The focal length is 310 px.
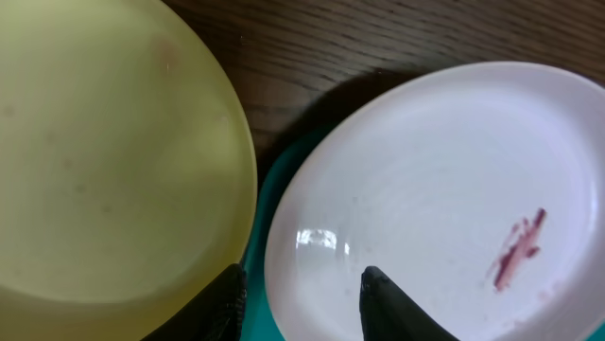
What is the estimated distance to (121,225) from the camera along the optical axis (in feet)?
0.55

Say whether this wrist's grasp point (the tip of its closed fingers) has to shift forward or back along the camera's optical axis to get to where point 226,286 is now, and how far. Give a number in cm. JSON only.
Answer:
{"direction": "back", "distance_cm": 1.9}

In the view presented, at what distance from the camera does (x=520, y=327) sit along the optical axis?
18.4cm

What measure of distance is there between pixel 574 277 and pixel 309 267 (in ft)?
0.49

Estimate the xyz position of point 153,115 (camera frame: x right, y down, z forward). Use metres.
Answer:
(-0.077, -0.029, 0.156)

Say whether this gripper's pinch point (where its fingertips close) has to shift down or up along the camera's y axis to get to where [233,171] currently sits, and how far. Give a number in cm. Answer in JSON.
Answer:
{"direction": "up", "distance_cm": 3.3}

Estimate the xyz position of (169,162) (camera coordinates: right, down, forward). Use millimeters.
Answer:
(-71, -5, 162)

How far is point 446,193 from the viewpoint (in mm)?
160

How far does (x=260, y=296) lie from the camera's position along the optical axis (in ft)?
0.59

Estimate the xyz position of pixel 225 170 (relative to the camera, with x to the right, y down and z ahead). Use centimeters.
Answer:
(-4.2, -0.1, 16.4)

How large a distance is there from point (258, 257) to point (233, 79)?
0.10m

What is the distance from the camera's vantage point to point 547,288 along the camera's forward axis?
178 mm

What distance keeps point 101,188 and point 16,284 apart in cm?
7.8

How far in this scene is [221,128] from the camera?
0.16 meters

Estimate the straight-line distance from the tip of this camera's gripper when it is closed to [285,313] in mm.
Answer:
77

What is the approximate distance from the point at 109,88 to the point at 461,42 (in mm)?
181

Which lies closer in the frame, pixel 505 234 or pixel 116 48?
pixel 116 48

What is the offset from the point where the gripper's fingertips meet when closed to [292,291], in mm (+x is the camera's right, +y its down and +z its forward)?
(-5, 29, 67)

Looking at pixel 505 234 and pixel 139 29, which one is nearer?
pixel 139 29

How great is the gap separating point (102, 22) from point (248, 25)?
0.223 ft

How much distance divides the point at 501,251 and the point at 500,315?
0.05 metres

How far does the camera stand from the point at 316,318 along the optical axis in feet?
0.56

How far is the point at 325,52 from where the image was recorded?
0.15m

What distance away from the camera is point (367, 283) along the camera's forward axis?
0.09 meters
